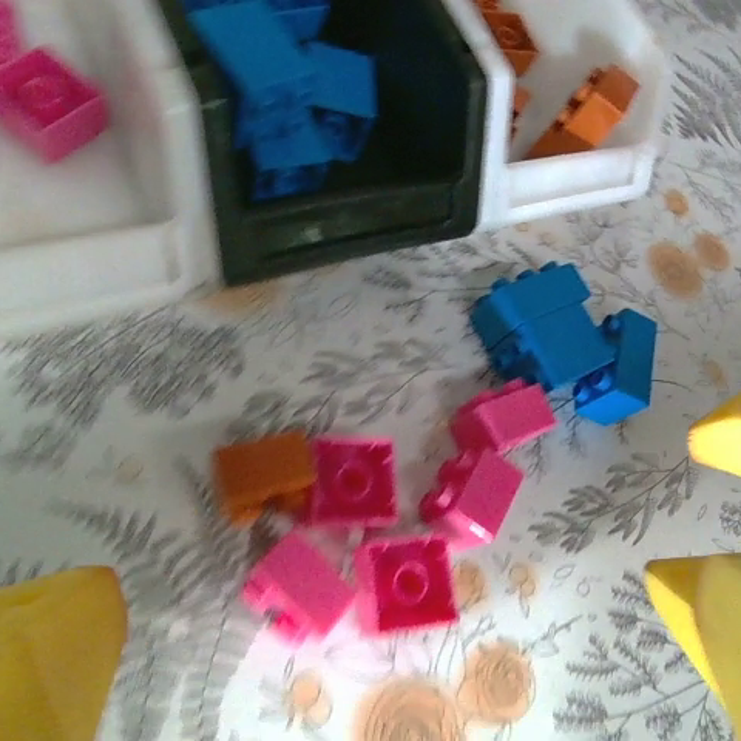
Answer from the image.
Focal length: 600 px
To widen the gap between the small pink lego located at (40, 99) and the pink brick located at (294, 585) by nudging only the pink brick located at (294, 585), which side of the pink brick located at (294, 585) do you touch, left or right, in the camera's view?

left

To carry something from the small pink lego located at (40, 99) over to the orange-brown brick located at (260, 474), which direction in the camera image does the arm travel, left or right?

right

If the gripper closed right now aiming at the orange-brown brick located at (260, 474), on which side of the gripper, from the camera's view, would the orange-brown brick located at (260, 474) be left behind, left or right?

left

If a horizontal line swept up the image from its bottom edge, which would it touch first, the orange-brown brick located at (260, 474) or the small pink lego located at (40, 99)?

the orange-brown brick

